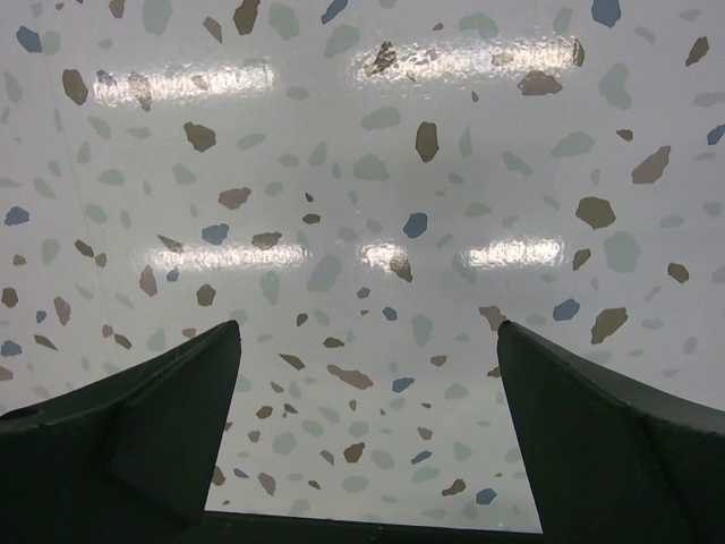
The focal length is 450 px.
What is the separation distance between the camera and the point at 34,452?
0.059 m

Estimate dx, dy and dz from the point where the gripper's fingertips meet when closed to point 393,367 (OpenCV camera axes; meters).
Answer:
(0.015, 0.038, 0.134)

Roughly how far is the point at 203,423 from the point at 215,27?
209 mm

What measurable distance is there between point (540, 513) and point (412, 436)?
192 millimetres

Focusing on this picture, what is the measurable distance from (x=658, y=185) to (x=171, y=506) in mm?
254

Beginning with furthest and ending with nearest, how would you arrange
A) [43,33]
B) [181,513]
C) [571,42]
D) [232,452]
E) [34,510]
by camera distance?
[232,452] → [43,33] → [571,42] → [181,513] → [34,510]

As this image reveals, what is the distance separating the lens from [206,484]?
4.70 inches

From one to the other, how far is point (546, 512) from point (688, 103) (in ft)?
0.692

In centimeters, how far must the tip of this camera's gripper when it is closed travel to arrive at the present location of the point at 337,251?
12.0

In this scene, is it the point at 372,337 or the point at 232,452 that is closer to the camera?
the point at 372,337

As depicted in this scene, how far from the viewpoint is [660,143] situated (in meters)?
0.222

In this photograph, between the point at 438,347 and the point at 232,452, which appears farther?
the point at 232,452

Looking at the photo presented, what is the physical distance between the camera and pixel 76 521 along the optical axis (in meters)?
0.069

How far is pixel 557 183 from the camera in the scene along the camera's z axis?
0.235 meters

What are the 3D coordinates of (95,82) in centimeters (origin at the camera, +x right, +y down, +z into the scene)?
(-15.6, -11.1, 24.9)

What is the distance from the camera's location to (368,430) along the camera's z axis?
30.1cm

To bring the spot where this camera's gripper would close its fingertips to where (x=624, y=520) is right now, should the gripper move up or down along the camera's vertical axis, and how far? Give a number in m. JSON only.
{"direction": "down", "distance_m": 0.024}

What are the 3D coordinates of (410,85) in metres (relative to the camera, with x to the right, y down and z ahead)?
(0.020, -0.100, 0.229)

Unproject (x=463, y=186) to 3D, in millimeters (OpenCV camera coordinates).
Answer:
(50, -50, 242)

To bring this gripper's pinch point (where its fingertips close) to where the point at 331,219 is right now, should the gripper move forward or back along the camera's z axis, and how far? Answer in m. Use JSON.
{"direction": "forward", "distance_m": 0.108}

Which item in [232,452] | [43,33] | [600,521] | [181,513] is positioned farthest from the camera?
[232,452]

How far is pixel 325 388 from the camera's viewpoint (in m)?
0.295

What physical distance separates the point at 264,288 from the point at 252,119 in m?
0.099

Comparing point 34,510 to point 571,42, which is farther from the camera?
point 571,42

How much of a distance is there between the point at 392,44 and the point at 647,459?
21.6 cm

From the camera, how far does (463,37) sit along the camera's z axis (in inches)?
8.63

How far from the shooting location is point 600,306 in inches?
9.98
